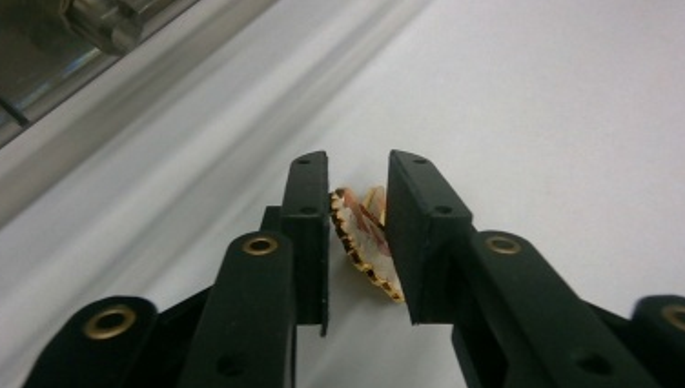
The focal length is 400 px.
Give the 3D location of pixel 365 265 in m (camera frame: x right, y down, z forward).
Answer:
(0.006, 0.019, 0.103)

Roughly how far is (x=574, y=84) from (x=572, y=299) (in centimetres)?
11.6

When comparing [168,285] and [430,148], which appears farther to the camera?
[430,148]

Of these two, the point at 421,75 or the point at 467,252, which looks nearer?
the point at 467,252

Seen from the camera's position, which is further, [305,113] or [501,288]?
[305,113]

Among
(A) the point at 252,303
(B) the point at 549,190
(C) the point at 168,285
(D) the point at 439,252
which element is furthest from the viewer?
(B) the point at 549,190

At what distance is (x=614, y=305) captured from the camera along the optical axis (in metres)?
0.12

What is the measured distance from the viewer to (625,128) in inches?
5.60

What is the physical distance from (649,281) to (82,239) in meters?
0.17

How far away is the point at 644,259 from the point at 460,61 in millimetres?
89

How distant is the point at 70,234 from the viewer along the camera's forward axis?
0.11 m

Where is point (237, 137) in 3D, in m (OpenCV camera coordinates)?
(-0.035, -0.019, 0.130)

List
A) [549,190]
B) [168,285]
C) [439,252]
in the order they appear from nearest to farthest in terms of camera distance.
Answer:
[439,252] → [168,285] → [549,190]

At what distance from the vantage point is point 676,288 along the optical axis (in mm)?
118

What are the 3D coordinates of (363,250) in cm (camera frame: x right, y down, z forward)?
(0.5, 1.5, 10.3)

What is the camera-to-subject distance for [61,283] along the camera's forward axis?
0.11m

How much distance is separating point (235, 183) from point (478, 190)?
7.7cm

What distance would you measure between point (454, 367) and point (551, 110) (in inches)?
3.78

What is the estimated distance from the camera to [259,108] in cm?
13.6

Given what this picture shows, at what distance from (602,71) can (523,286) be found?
0.420 feet

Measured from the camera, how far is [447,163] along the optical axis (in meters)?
0.13

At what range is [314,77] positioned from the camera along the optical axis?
143mm

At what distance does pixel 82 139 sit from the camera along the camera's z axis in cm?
12.7
